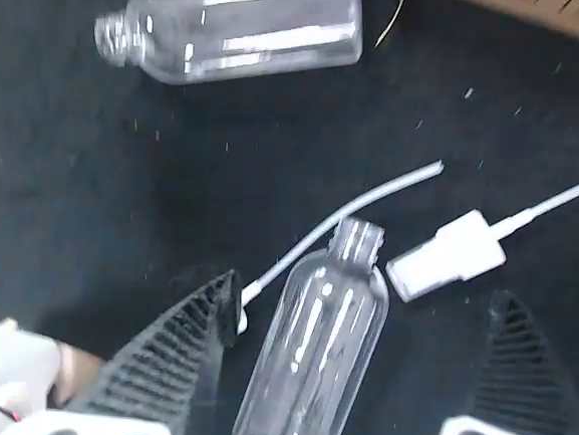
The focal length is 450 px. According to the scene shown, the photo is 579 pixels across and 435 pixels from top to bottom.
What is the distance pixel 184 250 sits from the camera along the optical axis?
0.715 feet

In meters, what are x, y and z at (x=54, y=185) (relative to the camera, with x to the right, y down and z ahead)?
(-0.118, -0.016, 0.230)

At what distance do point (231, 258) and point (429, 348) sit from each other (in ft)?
0.316

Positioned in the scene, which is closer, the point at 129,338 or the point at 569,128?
the point at 569,128

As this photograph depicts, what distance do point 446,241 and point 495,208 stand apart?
2.7cm

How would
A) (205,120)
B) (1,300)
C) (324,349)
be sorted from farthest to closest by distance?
(1,300) > (205,120) > (324,349)

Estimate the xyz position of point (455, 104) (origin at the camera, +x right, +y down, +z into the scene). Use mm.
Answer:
(69, -47, 190)

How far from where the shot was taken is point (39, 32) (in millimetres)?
226

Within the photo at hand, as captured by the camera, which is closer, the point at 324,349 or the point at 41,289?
the point at 324,349

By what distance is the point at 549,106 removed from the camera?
0.600 feet

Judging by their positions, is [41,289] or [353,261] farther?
[41,289]

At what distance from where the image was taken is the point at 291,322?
7.09 inches

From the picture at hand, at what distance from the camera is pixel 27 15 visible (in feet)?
0.745

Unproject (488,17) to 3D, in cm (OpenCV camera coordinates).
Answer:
(8.0, -8.1, 18.6)

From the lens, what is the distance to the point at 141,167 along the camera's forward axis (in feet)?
0.720

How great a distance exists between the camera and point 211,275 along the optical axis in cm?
21.6

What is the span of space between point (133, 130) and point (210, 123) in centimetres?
3.9

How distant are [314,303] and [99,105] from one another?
142mm

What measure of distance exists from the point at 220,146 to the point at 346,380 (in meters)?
0.115

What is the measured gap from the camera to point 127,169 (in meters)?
0.221

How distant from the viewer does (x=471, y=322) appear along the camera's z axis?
0.193 meters

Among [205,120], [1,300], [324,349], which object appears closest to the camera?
[324,349]
